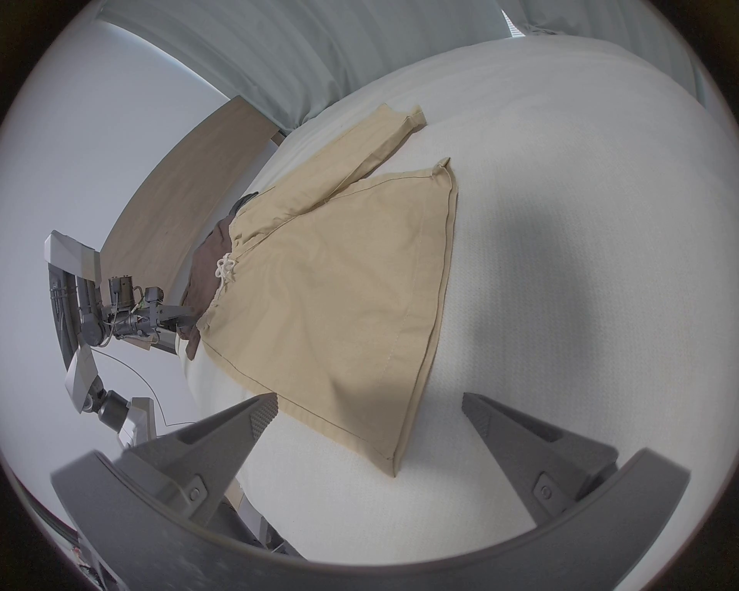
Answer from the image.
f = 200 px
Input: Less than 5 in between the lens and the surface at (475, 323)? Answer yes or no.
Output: Yes
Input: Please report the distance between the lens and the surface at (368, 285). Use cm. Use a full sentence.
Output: The surface at (368, 285) sits 15.9 cm from the camera.
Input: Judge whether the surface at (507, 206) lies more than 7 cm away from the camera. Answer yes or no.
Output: Yes
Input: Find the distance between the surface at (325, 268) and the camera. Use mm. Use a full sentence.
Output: In this image, the depth of the surface at (325, 268) is roughly 198 mm.
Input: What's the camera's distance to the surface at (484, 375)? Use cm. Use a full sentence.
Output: From the lens, the surface at (484, 375) is about 9.1 cm away.
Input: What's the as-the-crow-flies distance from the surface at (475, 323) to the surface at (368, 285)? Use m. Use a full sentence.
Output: The estimated distance from the surface at (368, 285) to the surface at (475, 323) is 0.085 m.
